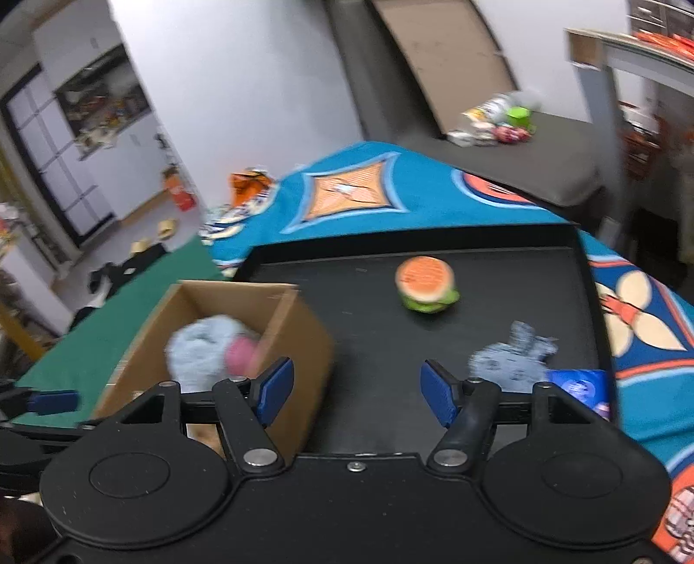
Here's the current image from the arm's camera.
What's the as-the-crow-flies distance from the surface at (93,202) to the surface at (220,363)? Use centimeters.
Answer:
about 326.5 cm
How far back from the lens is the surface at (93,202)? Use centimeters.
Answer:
about 226.0 cm
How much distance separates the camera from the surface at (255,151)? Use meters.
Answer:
about 1.402 m
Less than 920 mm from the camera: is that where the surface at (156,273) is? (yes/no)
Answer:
yes
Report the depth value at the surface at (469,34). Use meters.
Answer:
about 0.640 m
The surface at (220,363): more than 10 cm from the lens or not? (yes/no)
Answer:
yes
